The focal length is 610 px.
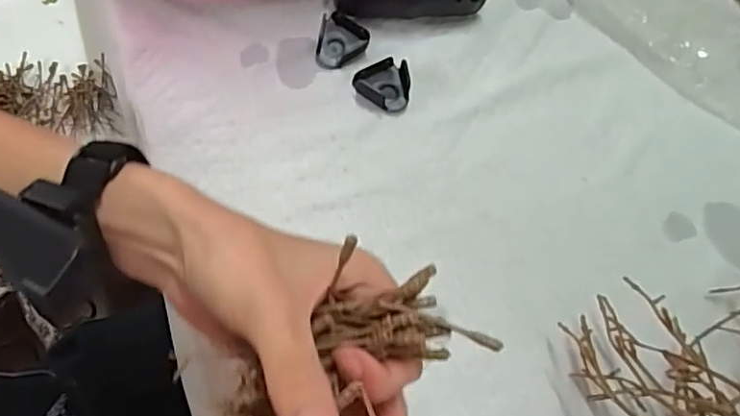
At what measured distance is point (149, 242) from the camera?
27.0 cm

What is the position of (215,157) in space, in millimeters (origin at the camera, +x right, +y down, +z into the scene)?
(-104, -34, 393)

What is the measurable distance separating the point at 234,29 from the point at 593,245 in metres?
0.29

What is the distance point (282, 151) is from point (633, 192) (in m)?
0.23

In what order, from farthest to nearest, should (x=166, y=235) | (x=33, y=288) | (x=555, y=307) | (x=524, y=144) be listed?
(x=524, y=144) → (x=555, y=307) → (x=166, y=235) → (x=33, y=288)

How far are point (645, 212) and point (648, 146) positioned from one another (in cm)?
5.0

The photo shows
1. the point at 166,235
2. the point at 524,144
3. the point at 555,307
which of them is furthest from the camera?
the point at 524,144

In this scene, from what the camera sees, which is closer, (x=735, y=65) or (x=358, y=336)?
(x=358, y=336)

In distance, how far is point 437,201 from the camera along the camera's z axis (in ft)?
1.29

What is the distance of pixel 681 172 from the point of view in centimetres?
43.0

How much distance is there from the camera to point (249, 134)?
15.82 inches

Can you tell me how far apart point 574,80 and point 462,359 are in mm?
219

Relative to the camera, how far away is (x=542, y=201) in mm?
408

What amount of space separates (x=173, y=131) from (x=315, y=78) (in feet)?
0.35

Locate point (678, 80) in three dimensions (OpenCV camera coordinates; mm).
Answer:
(212, -91, 450)

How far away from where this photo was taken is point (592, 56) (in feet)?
1.51

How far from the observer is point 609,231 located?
40.7 centimetres

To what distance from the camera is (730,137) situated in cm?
44.5

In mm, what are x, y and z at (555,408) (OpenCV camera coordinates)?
(100, 110, 362)

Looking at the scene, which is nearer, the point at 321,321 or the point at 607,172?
the point at 321,321

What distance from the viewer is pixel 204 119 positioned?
40.0 centimetres
